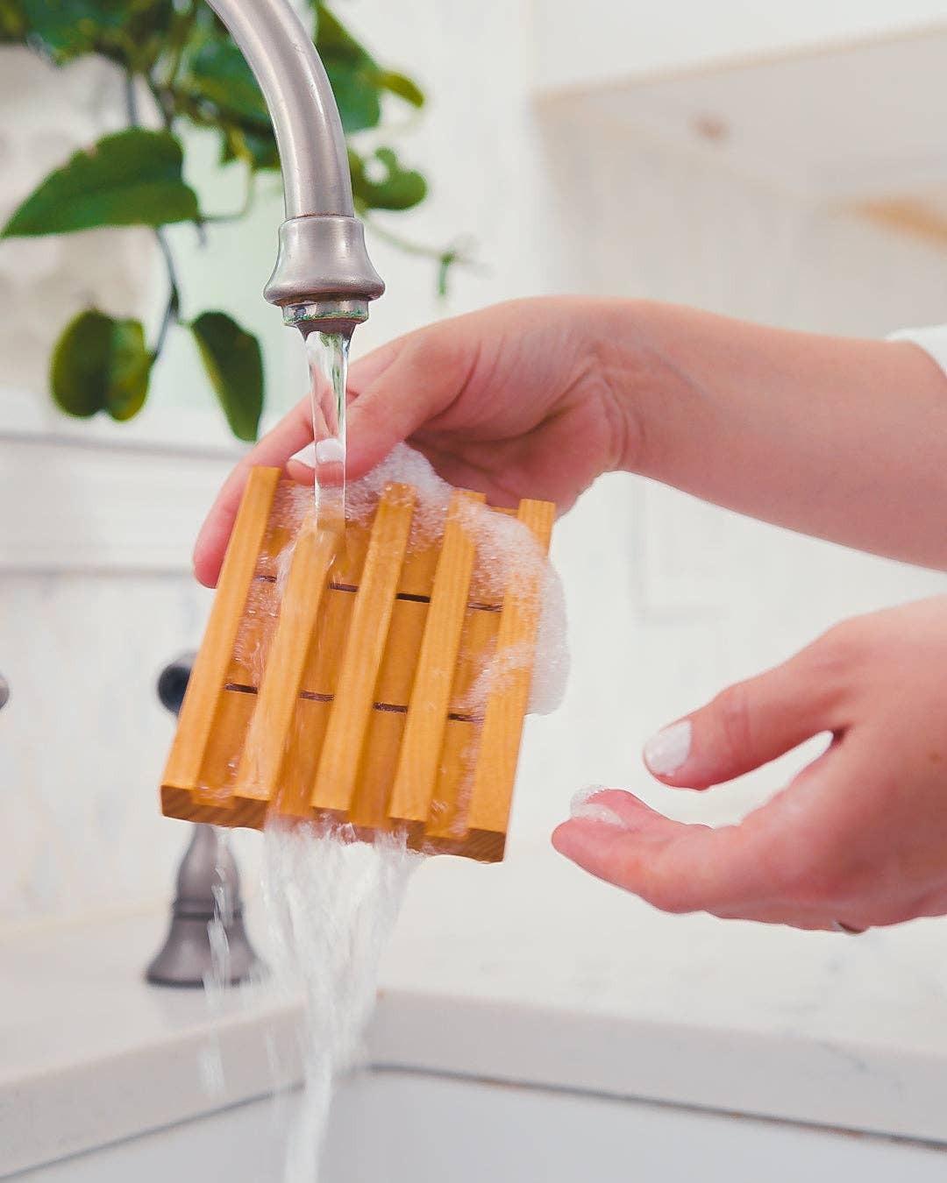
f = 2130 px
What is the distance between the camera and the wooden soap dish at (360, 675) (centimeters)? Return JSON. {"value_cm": 55.4}
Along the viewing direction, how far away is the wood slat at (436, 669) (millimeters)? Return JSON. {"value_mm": 555}
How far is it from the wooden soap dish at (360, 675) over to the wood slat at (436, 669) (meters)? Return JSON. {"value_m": 0.020}
